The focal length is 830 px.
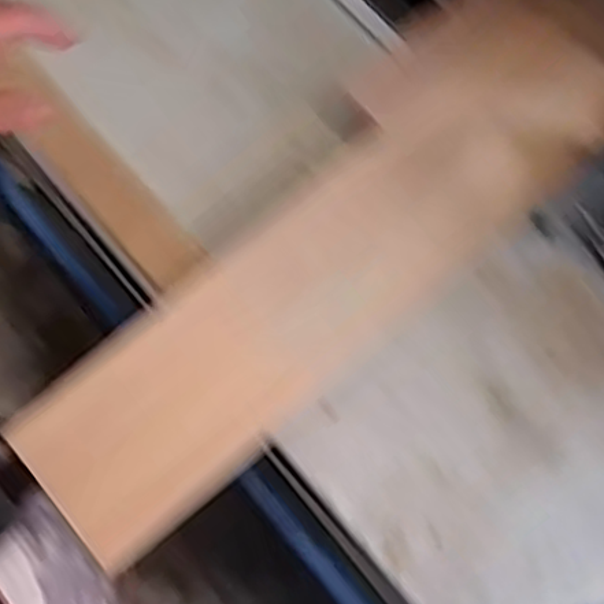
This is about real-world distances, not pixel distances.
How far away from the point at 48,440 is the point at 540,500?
0.979ft

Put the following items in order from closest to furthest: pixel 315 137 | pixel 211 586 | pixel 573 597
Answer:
pixel 573 597, pixel 315 137, pixel 211 586

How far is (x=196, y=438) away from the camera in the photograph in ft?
1.66

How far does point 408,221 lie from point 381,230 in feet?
0.06

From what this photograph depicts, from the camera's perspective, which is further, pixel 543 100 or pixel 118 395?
pixel 543 100

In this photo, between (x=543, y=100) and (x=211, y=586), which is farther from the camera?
(x=211, y=586)

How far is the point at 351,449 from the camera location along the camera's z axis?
0.53 metres

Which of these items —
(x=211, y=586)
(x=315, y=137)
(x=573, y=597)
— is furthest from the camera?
(x=211, y=586)

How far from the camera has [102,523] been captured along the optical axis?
0.49 m

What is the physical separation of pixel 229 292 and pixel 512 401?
19.0 cm

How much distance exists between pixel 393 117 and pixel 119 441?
271 millimetres

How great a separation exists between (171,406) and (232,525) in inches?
31.30

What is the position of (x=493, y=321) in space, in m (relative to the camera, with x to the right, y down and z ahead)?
(0.120, 0.012, 0.539)

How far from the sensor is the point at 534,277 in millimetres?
544

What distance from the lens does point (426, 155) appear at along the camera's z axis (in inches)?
21.50

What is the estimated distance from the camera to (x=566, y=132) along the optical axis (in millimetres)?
559

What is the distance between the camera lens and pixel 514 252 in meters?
0.54

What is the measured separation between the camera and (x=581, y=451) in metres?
0.53

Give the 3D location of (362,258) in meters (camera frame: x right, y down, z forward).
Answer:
(0.038, -0.028, 0.538)

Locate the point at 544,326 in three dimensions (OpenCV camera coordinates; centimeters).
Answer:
(15.2, 1.5, 54.0)

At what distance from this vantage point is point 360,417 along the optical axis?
529 mm

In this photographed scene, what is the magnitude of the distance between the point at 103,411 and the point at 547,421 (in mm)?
273
